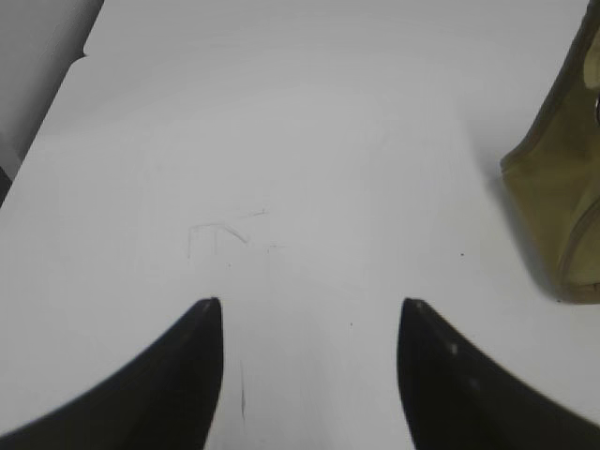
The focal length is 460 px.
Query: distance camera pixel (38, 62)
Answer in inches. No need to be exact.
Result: Roughly 23 inches
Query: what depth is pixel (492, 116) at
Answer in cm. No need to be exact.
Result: Roughly 54 centimeters
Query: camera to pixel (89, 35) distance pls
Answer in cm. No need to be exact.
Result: Roughly 67 centimeters
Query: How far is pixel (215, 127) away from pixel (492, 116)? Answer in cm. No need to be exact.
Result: Roughly 32 centimeters
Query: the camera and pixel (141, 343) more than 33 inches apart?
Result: Nope
